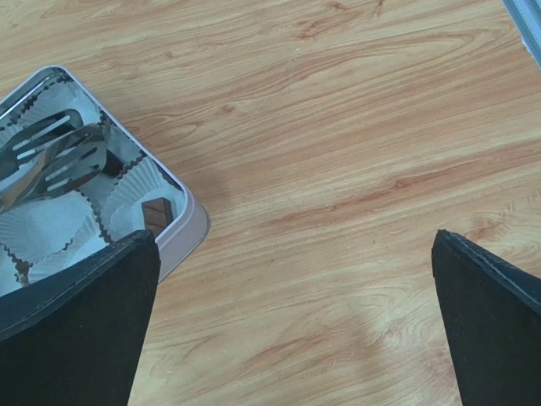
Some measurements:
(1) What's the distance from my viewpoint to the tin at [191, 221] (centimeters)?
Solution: It's about 37 cm away.
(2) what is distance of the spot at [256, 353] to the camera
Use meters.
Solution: I'd say 0.37 m.
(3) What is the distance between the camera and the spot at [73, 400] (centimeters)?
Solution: About 10 cm from the camera.
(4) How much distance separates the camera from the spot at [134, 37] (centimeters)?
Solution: I'd estimate 48 cm.
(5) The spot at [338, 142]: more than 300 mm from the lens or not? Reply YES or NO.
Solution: YES
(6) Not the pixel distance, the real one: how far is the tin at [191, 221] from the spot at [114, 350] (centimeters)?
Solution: I get 25 cm.
